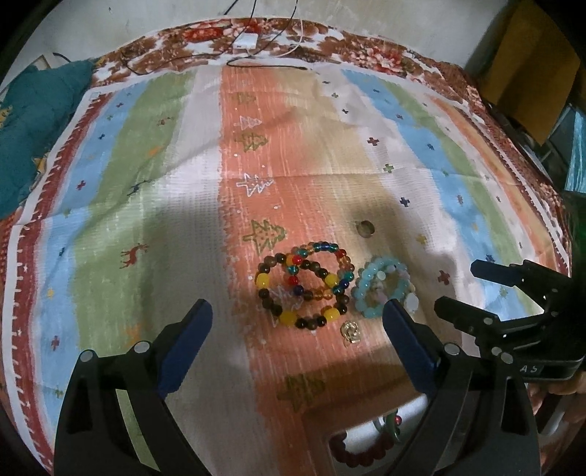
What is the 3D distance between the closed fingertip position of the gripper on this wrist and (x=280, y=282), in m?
0.07

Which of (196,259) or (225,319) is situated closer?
(225,319)

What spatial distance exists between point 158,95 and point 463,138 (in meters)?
0.76

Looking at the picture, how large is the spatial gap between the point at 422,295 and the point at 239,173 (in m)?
0.25

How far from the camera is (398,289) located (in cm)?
21.9

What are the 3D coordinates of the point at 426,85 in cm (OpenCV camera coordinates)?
(50.6, -61.2, 61.5)

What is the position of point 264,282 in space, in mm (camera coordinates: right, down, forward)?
(-29, 36, 201)

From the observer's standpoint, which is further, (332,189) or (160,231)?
(332,189)

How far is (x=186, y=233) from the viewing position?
0.685 feet

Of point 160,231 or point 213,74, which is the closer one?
point 160,231

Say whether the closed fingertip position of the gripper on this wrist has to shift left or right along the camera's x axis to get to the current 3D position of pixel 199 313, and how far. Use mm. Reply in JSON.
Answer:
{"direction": "left", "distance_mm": 46}

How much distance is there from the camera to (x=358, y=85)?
17.46 inches

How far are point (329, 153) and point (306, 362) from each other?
0.845 feet

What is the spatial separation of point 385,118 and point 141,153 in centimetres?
43.6

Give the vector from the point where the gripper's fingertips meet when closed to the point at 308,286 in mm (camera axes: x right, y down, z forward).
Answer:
(11, 6, 76)

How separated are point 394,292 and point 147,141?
387 mm

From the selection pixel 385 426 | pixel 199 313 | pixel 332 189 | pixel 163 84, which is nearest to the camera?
pixel 199 313

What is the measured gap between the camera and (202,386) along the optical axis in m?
0.14

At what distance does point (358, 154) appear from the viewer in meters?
0.30

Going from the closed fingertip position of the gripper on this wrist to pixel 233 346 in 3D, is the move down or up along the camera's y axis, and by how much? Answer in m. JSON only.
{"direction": "down", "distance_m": 0.052}

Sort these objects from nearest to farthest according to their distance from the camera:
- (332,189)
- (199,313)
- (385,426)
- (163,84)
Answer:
(199,313) → (385,426) → (332,189) → (163,84)

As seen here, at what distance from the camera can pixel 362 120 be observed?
35.8cm

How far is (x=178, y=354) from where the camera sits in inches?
2.81

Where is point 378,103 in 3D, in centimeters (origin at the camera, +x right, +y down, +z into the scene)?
(18.4, -31.4, 41.4)

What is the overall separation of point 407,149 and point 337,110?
0.15 metres

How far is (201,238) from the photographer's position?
21.0cm

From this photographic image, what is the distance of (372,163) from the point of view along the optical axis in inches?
11.86
